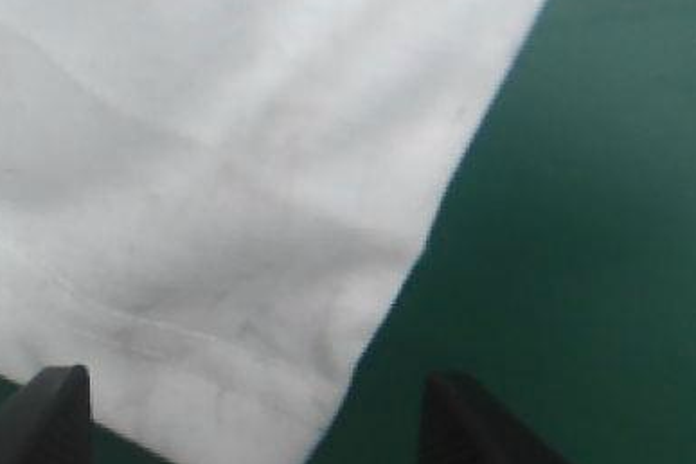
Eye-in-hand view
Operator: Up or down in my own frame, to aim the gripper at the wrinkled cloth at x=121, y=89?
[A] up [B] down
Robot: A
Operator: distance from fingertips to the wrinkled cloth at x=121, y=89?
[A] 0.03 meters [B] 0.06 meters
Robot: B
